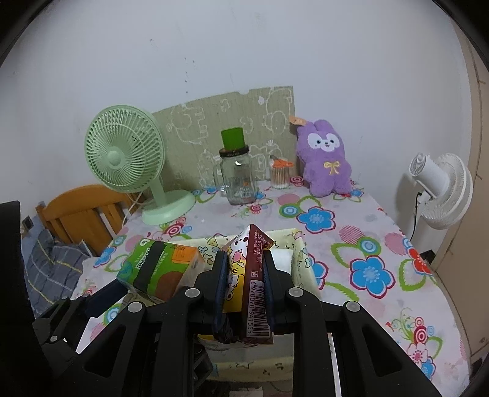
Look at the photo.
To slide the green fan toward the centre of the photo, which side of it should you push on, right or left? left
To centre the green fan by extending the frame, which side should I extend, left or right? left
